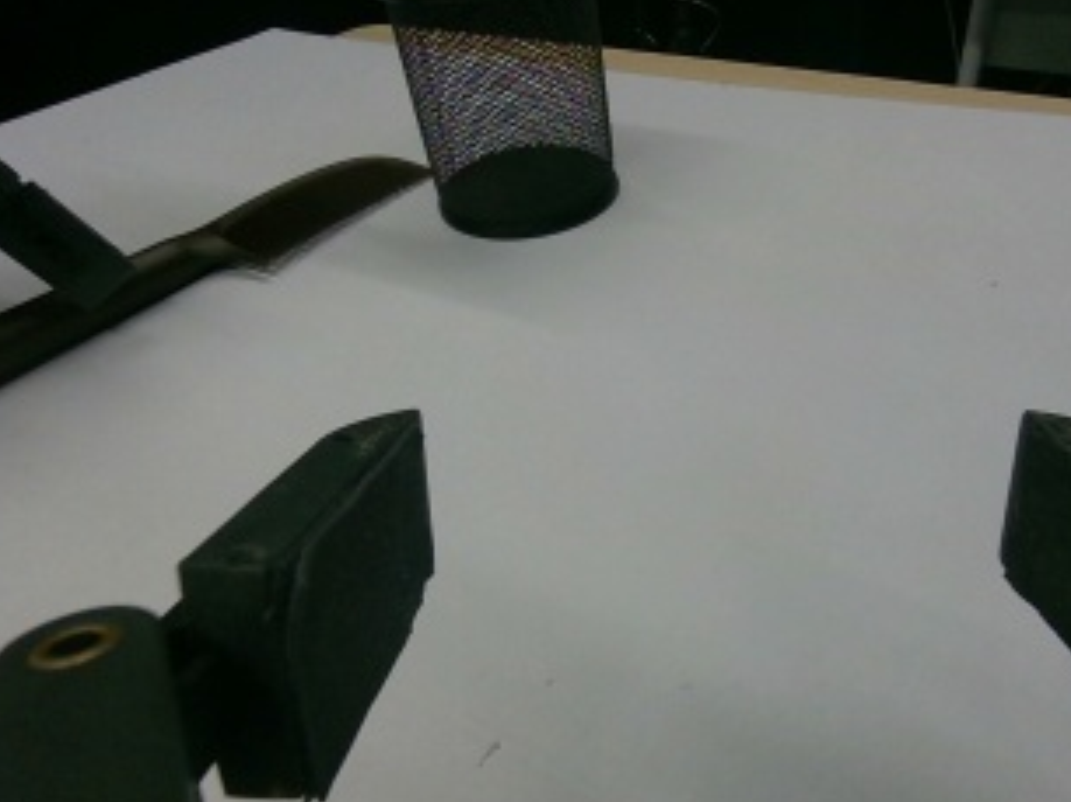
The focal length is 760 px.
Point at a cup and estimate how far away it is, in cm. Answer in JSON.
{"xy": [498, 43], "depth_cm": 27.2}
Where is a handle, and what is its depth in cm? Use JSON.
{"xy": [1, 344], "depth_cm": 26.7}
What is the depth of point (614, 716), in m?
0.165
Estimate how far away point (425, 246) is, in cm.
32.6
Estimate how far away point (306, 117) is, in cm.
45.3
